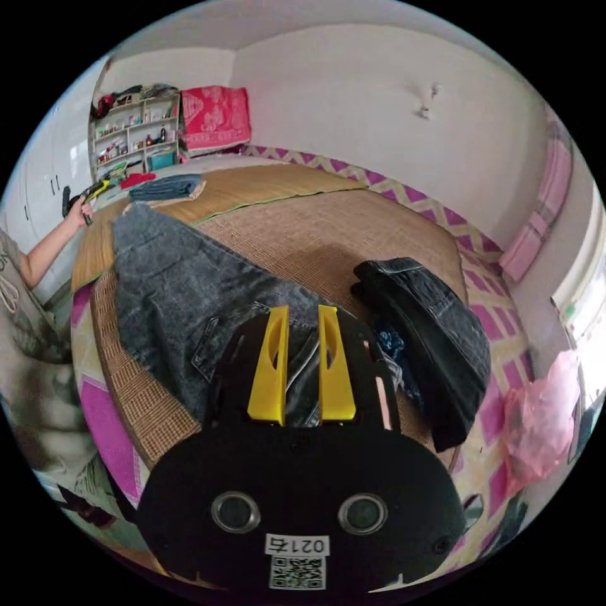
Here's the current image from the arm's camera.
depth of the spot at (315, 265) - 44.5 cm.
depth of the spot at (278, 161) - 148.3 cm.
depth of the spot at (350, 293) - 40.1 cm.
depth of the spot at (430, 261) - 63.7 cm.
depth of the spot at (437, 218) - 109.1 cm.
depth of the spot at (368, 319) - 36.1 cm.
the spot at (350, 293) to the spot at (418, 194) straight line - 134.6 cm.
